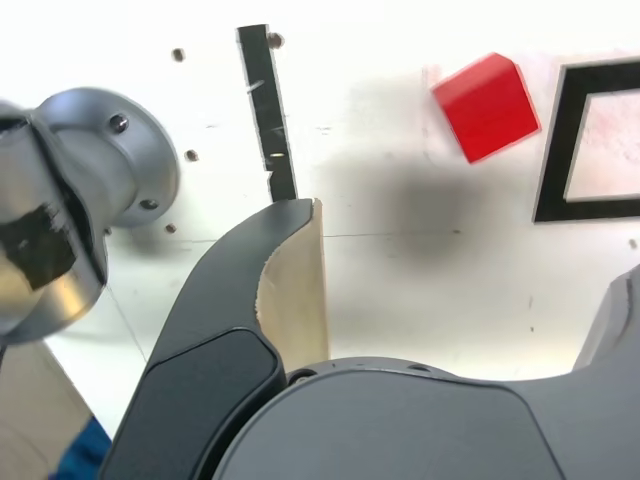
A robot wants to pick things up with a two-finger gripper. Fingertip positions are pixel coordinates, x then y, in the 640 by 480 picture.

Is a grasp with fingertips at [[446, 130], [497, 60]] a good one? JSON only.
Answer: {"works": false, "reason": "finger_hits_object"}

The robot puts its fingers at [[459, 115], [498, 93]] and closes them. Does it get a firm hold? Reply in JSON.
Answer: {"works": false, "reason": "too_narrow"}

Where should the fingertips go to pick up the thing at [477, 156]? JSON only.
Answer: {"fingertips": [[429, 132], [532, 74]]}

